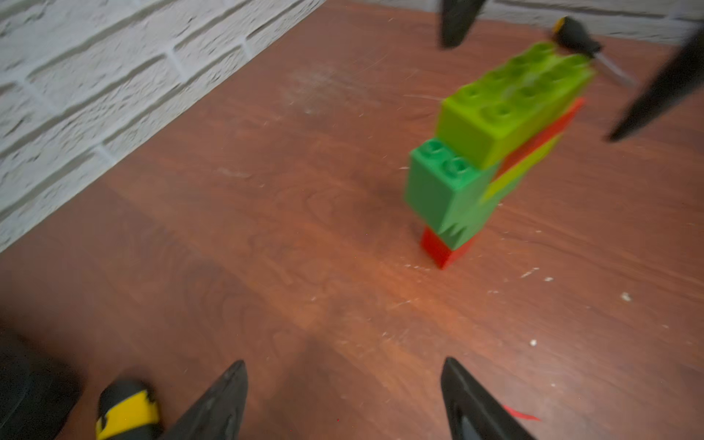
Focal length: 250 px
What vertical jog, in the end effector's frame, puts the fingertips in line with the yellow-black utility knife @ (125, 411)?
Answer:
11.2 centimetres down
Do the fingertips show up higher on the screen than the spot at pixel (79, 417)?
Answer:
yep
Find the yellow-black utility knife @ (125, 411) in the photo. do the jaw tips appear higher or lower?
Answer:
higher
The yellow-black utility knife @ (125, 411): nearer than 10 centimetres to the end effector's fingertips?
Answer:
nope
